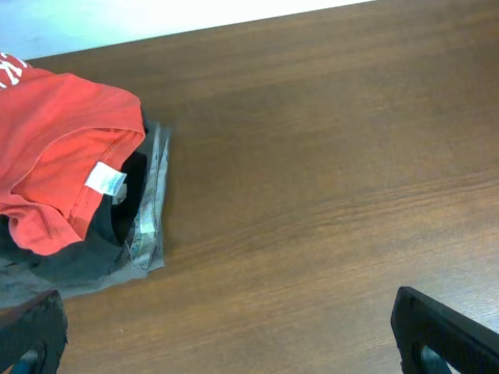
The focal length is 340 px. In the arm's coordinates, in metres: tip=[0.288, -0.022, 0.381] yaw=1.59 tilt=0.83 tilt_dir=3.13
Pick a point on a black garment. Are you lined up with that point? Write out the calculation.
Black garment: at (117, 212)
Going straight down, the gripper lands at: (219, 315)
Offset right in the image: about -0.141 m
Offset up in the image: about 0.130 m
Image right, in the arm's axes = (cos(yaw), sin(yaw)) = (cos(1.59), sin(1.59)) = (-0.019, 1.000)
Image up, in the arm's axes = (-sin(yaw), cos(yaw)) = (-1.000, -0.019)
Move = offset right * image right + offset up * image up = -0.141 * (-0.019, 1.000) + 0.130 * (-1.000, -0.019) = (-0.127, -0.143) m
New position = tip + move = (0.288, -0.022) + (-0.127, -0.143) = (0.161, -0.165) m
Distance to move = sqrt((-0.127)^2 + (-0.143)^2) = 0.191 m
Lined up (within 0.02 m)? 0.191 >= 0.02, so no
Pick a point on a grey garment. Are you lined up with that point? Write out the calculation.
Grey garment: at (55, 272)
Going straight down, the gripper lands at: (219, 315)
Offset right in the image: about -0.189 m
Offset up in the image: about 0.044 m
Image right, in the arm's axes = (cos(yaw), sin(yaw)) = (cos(1.59), sin(1.59)) = (-0.019, 1.000)
Image up, in the arm's axes = (-sin(yaw), cos(yaw)) = (-1.000, -0.019)
Move = offset right * image right + offset up * image up = -0.189 * (-0.019, 1.000) + 0.044 * (-1.000, -0.019) = (-0.040, -0.190) m
New position = tip + move = (0.288, -0.022) + (-0.040, -0.190) = (0.248, -0.212) m
Distance to move = sqrt((-0.040)^2 + (-0.190)^2) = 0.194 m
Lined up (within 0.02 m)? 0.194 >= 0.02, so no
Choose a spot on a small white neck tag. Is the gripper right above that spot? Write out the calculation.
Small white neck tag: at (104, 181)
Going straight down, the gripper lands at: (219, 315)
Offset right in the image: about -0.137 m
Offset up in the image: about 0.145 m
Image right, in the arm's axes = (cos(yaw), sin(yaw)) = (cos(1.59), sin(1.59)) = (-0.019, 1.000)
Image up, in the arm's axes = (-sin(yaw), cos(yaw)) = (-1.000, -0.019)
Move = offset right * image right + offset up * image up = -0.137 * (-0.019, 1.000) + 0.145 * (-1.000, -0.019) = (-0.142, -0.140) m
New position = tip + move = (0.288, -0.022) + (-0.142, -0.140) = (0.146, -0.162) m
Distance to move = sqrt((-0.142)^2 + (-0.140)^2) = 0.199 m
Lined up (within 0.02 m)? 0.199 >= 0.02, so no
